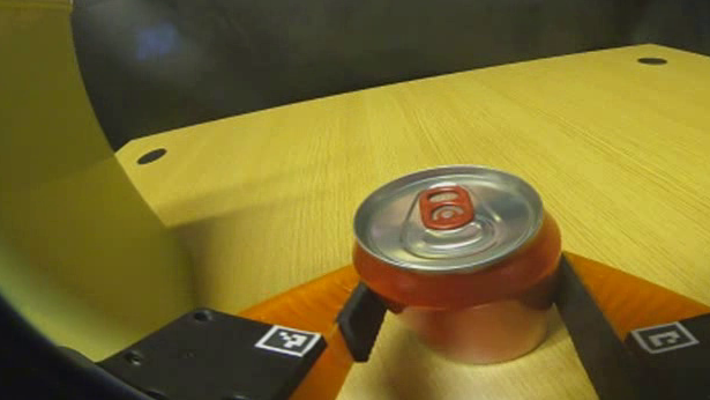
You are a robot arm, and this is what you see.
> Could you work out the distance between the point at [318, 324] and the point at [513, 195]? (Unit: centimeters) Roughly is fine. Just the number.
8
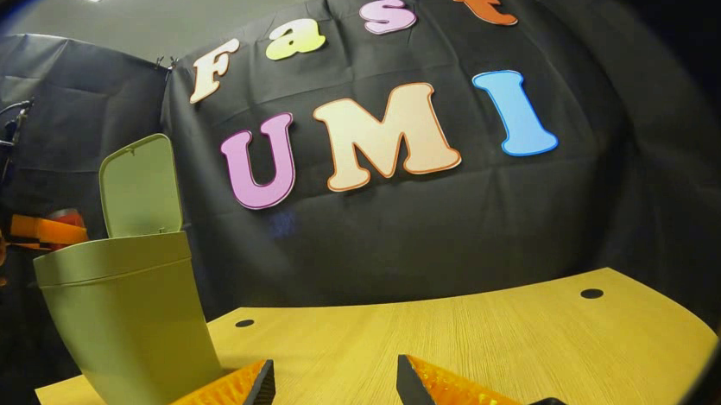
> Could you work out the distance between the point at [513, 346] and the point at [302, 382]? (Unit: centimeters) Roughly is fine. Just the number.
34
